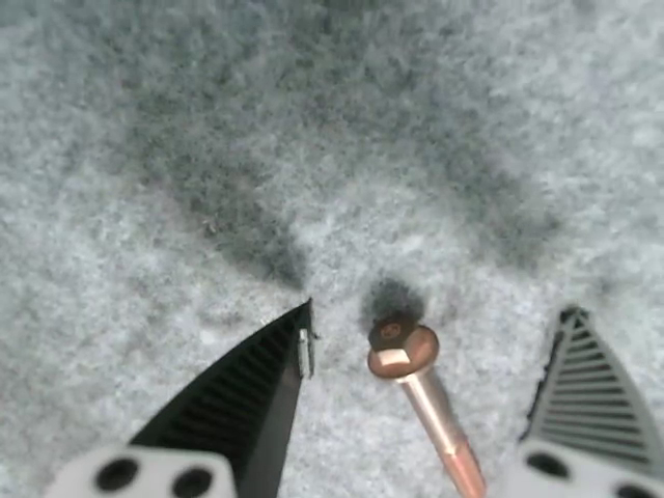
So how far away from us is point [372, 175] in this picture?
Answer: Approx. 12.0 cm.
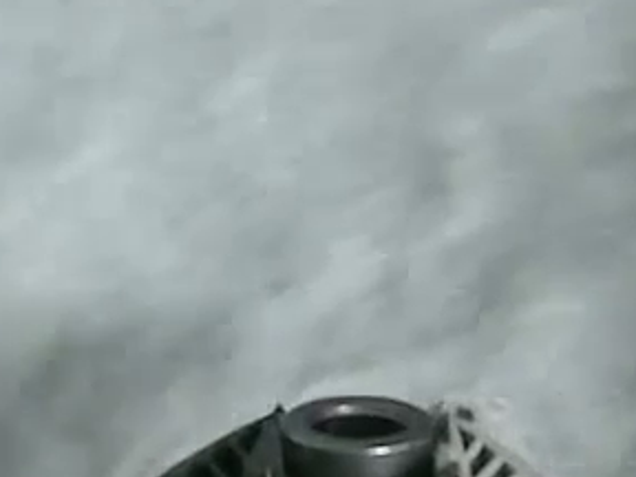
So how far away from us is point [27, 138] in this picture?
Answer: Approx. 23.4 cm.
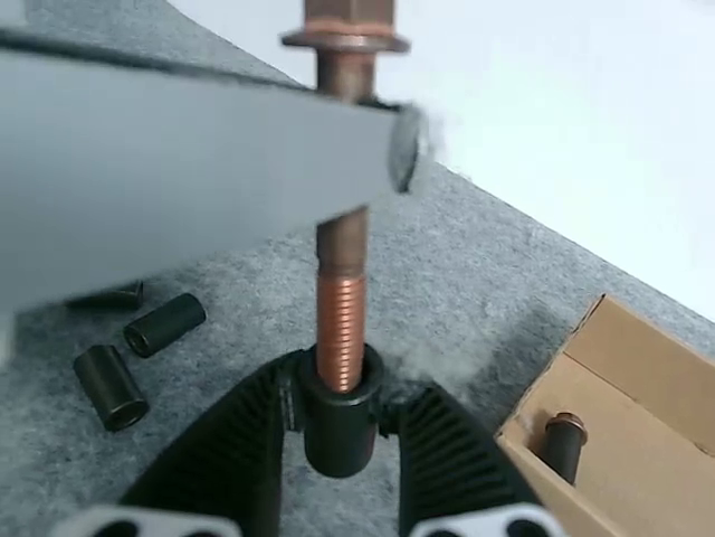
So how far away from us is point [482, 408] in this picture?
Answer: Approx. 27.4 cm.
